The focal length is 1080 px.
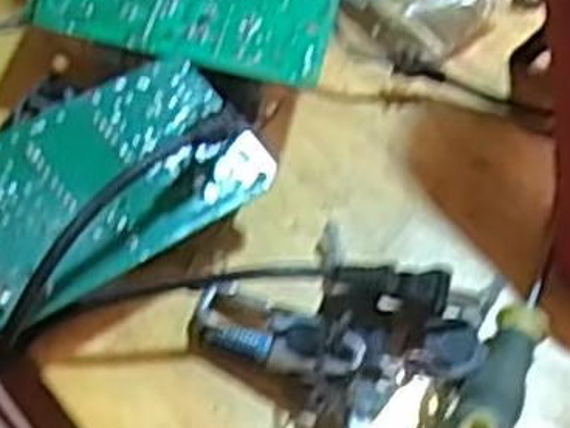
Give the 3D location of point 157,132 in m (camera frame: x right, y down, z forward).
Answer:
(-0.049, -0.031, 0.408)

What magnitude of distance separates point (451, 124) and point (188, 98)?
0.410 feet

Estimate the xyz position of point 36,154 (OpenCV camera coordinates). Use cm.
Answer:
(-9.1, -2.2, 39.1)

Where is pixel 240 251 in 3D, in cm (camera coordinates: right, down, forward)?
(-1.7, 1.5, 41.9)

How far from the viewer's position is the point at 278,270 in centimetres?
41.4

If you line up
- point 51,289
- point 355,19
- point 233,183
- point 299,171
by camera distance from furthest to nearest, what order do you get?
point 355,19
point 299,171
point 233,183
point 51,289

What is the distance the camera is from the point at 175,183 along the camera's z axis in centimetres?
40.0

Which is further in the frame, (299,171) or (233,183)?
(299,171)

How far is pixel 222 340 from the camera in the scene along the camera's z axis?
386 millimetres

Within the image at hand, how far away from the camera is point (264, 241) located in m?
0.424

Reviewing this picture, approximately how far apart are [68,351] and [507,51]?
25.2cm

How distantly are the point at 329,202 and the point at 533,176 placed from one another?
90 mm

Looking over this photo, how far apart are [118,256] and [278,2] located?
144mm

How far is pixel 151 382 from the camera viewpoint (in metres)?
0.381

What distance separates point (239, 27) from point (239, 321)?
12.8cm

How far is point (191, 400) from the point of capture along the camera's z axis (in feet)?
1.239

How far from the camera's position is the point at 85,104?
1.334ft

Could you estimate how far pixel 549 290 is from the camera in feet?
1.399

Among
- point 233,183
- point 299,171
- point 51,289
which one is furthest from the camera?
point 299,171

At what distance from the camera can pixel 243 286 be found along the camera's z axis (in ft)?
1.317

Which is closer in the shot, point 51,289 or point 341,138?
point 51,289

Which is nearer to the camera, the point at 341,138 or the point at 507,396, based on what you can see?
the point at 507,396

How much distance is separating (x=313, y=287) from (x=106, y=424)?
9.5 centimetres
